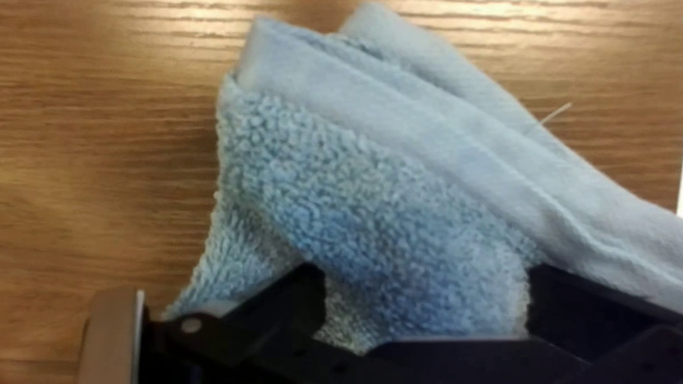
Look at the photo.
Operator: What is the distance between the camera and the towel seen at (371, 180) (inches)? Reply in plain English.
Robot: The depth of the towel seen at (371, 180) is 5.0 in.
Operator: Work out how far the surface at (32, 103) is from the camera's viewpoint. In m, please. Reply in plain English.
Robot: Along the camera's viewing axis, the surface at (32, 103) is 0.146 m out.
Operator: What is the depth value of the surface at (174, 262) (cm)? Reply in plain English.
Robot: The z-distance from the camera to the surface at (174, 262) is 15.0 cm.
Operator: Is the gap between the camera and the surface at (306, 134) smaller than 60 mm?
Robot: No
